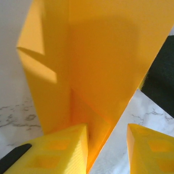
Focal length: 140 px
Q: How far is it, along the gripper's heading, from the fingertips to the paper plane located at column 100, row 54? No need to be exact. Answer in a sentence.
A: The along-axis distance from the fingertips to the paper plane located at column 100, row 54 works out to 23mm.
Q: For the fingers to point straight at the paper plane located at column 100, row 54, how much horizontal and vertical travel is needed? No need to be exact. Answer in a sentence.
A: Aiming the tool tip at the paper plane located at column 100, row 54 without moving forward requires 6mm left and 45mm up.
